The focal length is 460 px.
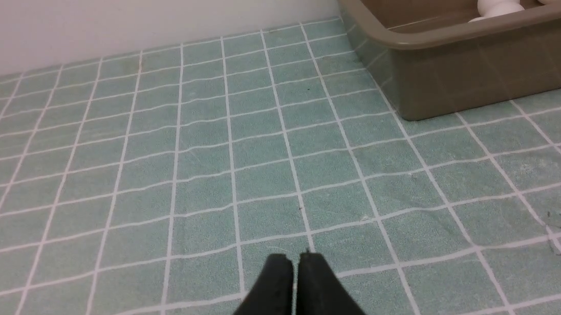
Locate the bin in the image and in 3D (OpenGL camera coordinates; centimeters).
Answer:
(467,59), at (13.3, 7.0, -33.3)

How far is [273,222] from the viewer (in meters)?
0.315

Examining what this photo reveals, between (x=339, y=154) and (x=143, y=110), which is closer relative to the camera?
(x=339, y=154)

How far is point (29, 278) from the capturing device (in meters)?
0.304

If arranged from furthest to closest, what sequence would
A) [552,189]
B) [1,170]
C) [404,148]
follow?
[1,170] > [404,148] > [552,189]

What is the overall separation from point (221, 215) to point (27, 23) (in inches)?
14.75

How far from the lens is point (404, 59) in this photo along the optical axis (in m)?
0.327

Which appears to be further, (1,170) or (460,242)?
(1,170)

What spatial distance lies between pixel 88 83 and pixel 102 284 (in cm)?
29.1

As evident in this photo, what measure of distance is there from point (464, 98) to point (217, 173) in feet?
0.669

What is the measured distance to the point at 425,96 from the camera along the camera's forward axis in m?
0.357

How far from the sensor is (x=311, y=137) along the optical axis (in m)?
0.384

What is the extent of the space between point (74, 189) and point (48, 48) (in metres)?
0.265

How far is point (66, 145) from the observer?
0.423 m

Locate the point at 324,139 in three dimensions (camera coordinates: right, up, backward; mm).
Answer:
(36, 15, -380)

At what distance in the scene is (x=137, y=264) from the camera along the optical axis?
0.989 ft

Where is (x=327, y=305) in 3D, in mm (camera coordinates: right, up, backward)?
(9, -28, -87)

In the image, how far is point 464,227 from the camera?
0.289 metres
